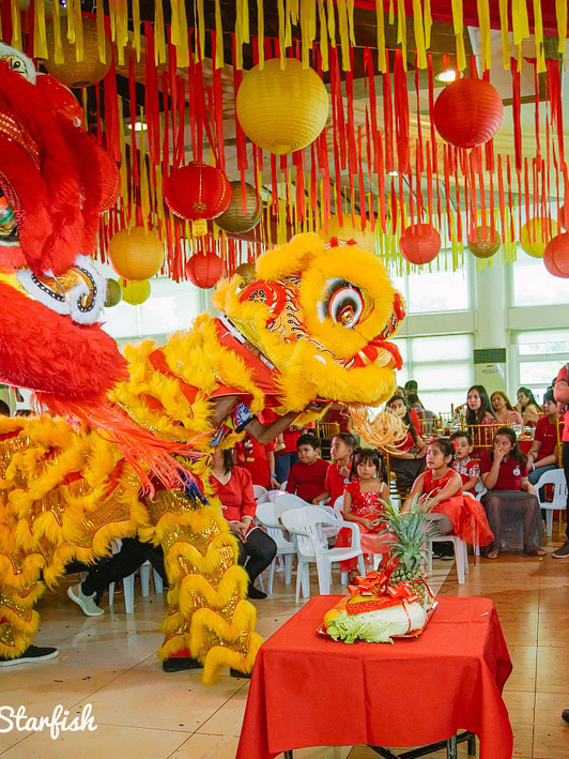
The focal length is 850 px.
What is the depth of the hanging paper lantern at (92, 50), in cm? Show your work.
Edges: (103, 30), (58, 79)
Real size ≈ 30.1 cm
Apparent size = √((103 − 58)² + (79 − 30)²) = 67 px
Depth = focal length × real size / apparent size = 850 × 30.1 / 67 = 381.9 cm
